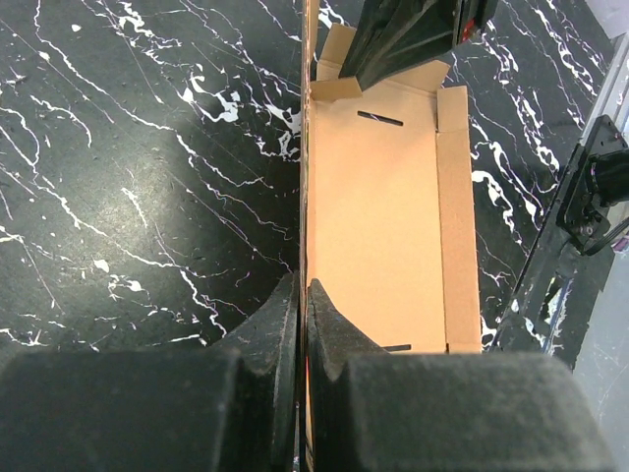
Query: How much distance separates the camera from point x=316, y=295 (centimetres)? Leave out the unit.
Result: 12.1
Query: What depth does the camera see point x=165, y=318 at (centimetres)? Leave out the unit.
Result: 23.8
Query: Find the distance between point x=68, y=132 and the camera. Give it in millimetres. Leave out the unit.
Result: 226
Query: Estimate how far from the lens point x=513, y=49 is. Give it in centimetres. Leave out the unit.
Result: 44.4
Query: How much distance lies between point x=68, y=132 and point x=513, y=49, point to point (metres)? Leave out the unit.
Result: 0.467
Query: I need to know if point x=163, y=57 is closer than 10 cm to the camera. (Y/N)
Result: N
